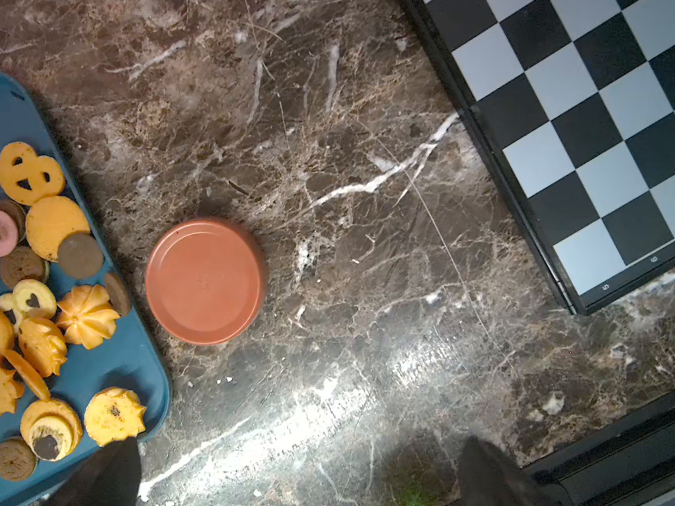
Measuring sideways from the lid, which edge of the frame, right or left, could a ruler reach in the shortest distance?
=> Left.
Within the frame, could more equal-width items be lined up side by side to the left of the lid than to its right?
=> No.
